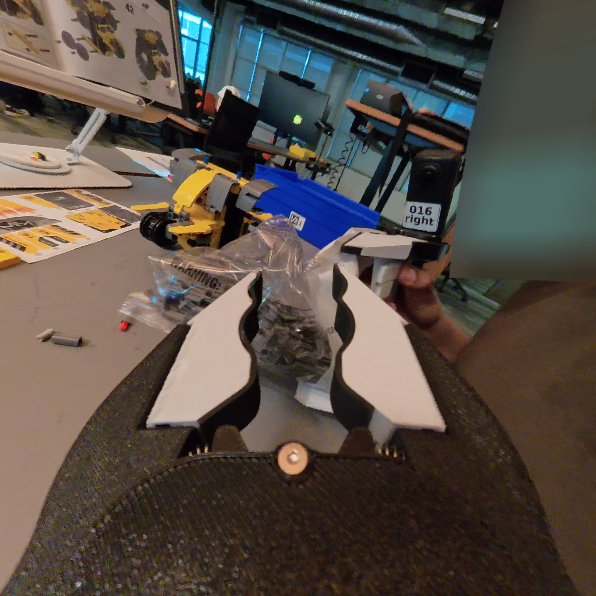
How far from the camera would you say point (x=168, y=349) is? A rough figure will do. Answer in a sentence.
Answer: Seen from the camera, point (x=168, y=349) lies at a depth of 3 inches.
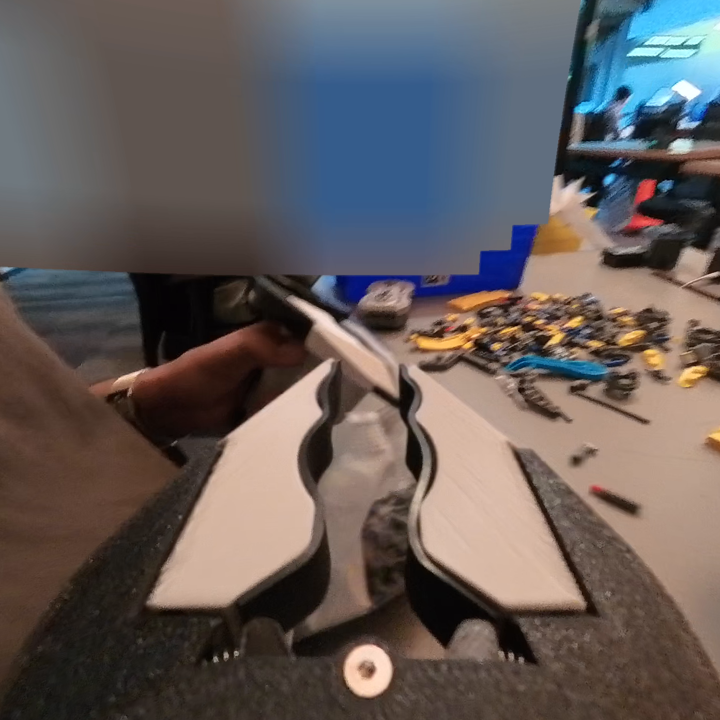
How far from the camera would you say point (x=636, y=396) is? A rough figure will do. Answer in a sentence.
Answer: Seen from the camera, point (x=636, y=396) lies at a depth of 15 inches.
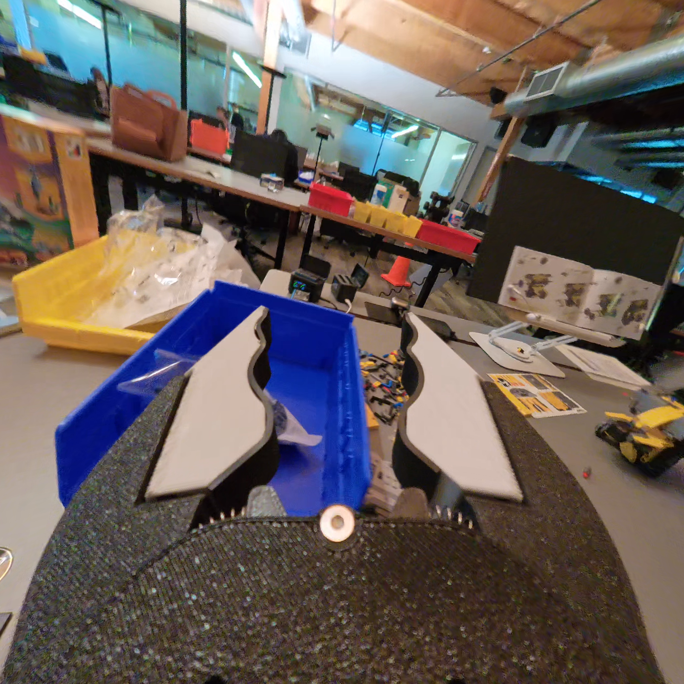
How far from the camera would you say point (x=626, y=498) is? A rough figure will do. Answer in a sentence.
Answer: Seen from the camera, point (x=626, y=498) lies at a depth of 17 inches.
